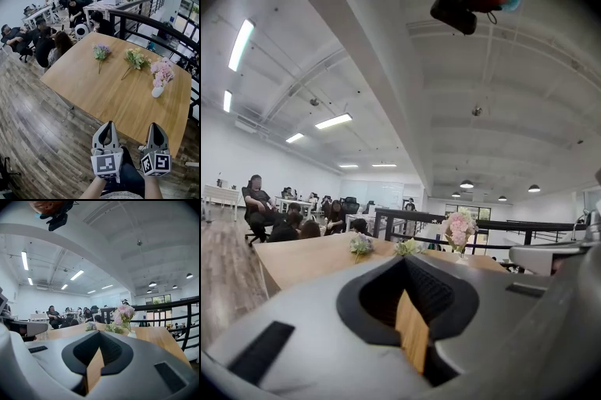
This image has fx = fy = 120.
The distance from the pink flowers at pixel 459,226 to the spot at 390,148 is 16 feet.
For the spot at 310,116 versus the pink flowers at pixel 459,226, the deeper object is the spot at 310,116.
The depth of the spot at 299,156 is 14 feet.
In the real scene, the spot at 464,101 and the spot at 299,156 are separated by 21 feet, point to point.
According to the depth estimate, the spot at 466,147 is 12 feet from the camera.
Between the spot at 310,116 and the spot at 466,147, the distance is 18 feet.
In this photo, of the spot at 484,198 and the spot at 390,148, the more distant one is the spot at 484,198.
